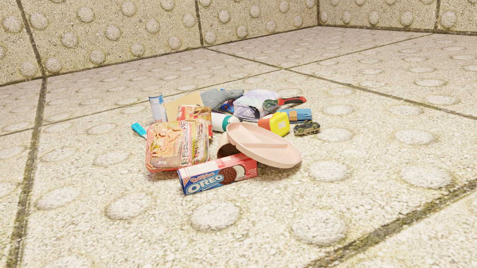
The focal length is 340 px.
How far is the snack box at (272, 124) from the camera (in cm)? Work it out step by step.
Edge pixels: (257, 123), (289, 123)
Actual span parallel to the image plane ≈ 10.8 cm
Apparent span = 289 - 257 = 32 px
Depth = focal length × actual span / apparent span = 340 × 10.8 / 32 = 114.8 cm
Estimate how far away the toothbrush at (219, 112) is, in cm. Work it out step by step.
Edge pixels: (196, 105), (242, 121)
Actual span parallel to the image plane ≈ 18.5 cm
Apparent span = √((242 - 196)² + (121 - 105)²) = 49 px
Depth = focal length × actual span / apparent span = 340 × 18.5 / 49 = 128.4 cm
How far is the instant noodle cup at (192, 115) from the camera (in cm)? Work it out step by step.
Edge pixels: (176, 119), (211, 119)
Actual span parallel to the image plane ≈ 11.7 cm
Apparent span = 211 - 176 = 35 px
Depth = focal length × actual span / apparent span = 340 × 11.7 / 35 = 113.7 cm
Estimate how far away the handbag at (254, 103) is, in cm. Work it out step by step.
Edge pixels: (236, 117), (274, 91)
Actual span parallel to the image plane ≈ 18.4 cm
Apparent span = √((274 - 236)² + (117 - 91)²) = 46 px
Depth = focal length × actual span / apparent span = 340 × 18.4 / 46 = 136.0 cm
